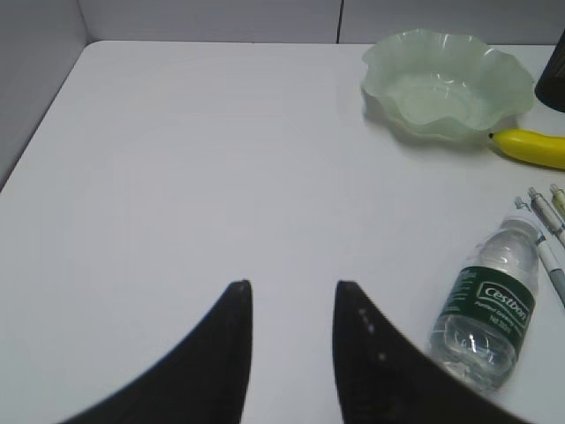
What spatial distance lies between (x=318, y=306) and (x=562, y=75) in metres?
0.461

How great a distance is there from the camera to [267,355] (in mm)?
355

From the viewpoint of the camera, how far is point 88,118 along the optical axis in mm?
559

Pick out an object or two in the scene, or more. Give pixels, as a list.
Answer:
- water bottle [488, 305]

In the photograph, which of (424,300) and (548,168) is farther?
(548,168)

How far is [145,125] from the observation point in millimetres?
553

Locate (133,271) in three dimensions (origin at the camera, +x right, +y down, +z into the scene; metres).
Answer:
(-0.138, 0.068, 0.406)

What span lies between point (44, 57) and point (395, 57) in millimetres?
469

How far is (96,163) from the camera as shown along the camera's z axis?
504mm

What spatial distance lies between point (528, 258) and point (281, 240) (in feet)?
0.723

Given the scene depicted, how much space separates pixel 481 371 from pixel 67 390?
30.6 cm

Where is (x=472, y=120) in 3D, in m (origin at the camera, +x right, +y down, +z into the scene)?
(0.248, -0.101, 0.569)

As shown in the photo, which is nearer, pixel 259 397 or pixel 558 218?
pixel 259 397

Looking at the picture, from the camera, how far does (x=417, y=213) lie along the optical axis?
461 mm

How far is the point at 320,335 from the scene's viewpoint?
1.205 feet

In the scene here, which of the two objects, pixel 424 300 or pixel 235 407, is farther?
pixel 424 300

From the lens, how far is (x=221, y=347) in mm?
83

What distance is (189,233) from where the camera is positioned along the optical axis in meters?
0.437
